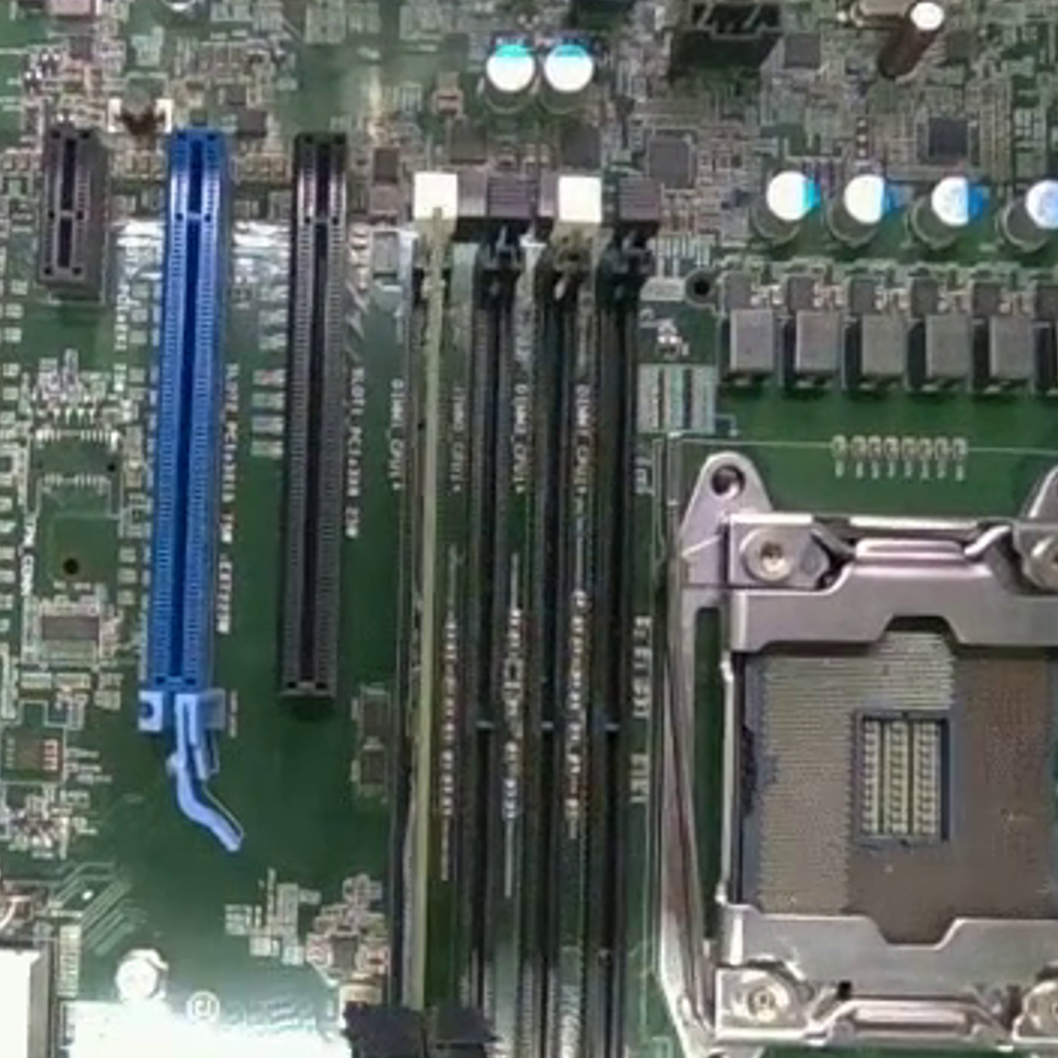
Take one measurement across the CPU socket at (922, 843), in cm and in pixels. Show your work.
True size ~ 8.3 cm
Opposite edges: (917, 1046), (931, 520)
Size in the image = sqrt((931 - 917)**2 + (1046 - 520)**2) = 526 px
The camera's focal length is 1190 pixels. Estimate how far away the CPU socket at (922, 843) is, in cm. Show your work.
Depth = focal length * true size / size in the image = 1190 * 8.3 / 526 = 18.8 cm
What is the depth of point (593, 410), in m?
0.19
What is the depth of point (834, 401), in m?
0.19
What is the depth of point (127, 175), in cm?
20.0
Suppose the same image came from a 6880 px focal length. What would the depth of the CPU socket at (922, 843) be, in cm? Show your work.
Depth = focal length * true size / size in the image = 6880 * 8.3 / 526 = 108.6 cm
